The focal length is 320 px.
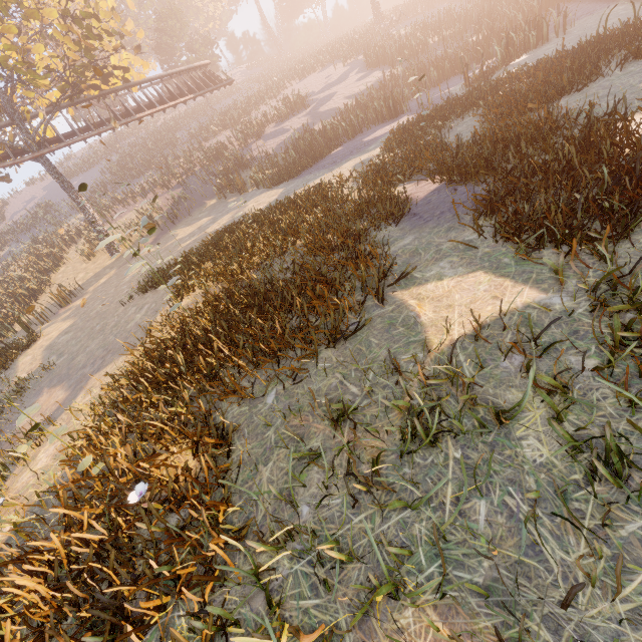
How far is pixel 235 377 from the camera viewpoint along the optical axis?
4512 millimetres

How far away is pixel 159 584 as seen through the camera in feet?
7.78

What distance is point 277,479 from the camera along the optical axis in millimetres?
2879

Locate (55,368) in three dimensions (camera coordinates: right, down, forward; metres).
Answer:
(-8.21, 1.47, 9.93)

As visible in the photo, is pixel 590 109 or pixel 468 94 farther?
pixel 468 94

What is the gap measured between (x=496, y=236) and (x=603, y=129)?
2.58 meters

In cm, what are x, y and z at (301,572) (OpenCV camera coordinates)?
(-13, 173, 221)

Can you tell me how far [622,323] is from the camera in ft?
8.34

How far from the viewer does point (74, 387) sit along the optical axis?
26.2 ft

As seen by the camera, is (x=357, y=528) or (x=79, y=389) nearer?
(x=357, y=528)

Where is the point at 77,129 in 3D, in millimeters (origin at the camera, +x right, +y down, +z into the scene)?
(-14967, -11757, 19750)

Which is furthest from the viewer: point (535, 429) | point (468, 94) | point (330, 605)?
point (468, 94)

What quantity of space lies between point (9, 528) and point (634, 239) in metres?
8.03

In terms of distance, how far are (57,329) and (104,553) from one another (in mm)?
13527

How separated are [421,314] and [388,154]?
7.78 metres

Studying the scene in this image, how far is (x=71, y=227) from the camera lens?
30578 millimetres

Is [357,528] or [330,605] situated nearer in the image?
[330,605]

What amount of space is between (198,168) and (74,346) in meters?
22.9

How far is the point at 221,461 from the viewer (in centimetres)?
336

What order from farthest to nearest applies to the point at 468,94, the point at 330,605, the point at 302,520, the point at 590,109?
1. the point at 468,94
2. the point at 590,109
3. the point at 302,520
4. the point at 330,605

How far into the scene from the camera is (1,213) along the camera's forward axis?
49.8 meters

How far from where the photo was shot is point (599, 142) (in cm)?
450

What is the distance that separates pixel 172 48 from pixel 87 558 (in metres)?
56.5
